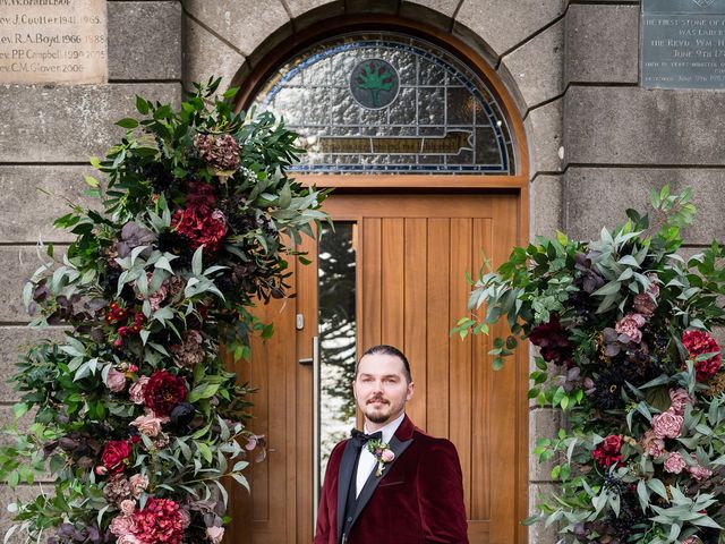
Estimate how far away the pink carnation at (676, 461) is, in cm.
360.7
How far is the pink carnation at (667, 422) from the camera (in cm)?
361.1
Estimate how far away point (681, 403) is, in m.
3.652
